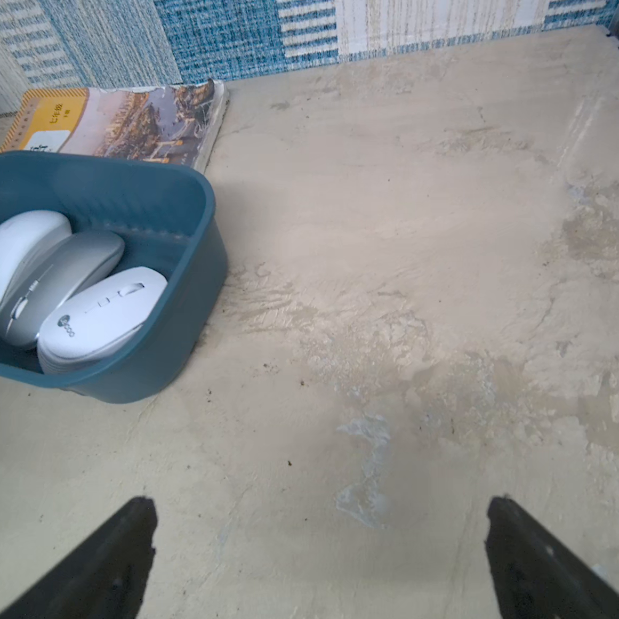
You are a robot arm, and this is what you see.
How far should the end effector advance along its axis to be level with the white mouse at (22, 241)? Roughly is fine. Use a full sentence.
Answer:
Along the gripper's pointing direction, the white mouse at (22, 241) lies ahead of the fingertips by 23 centimeters.
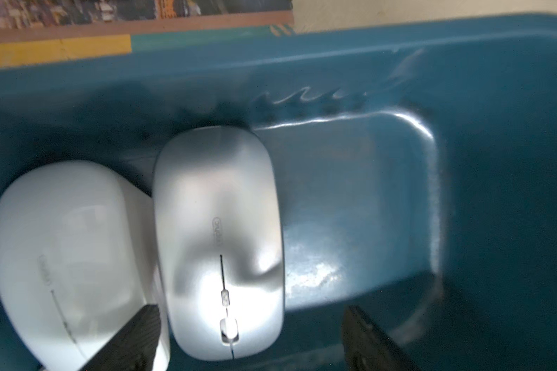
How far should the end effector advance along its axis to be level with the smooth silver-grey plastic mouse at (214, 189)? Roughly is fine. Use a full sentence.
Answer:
Along the gripper's pointing direction, the smooth silver-grey plastic mouse at (214, 189) lies ahead of the fingertips by 2 centimeters.
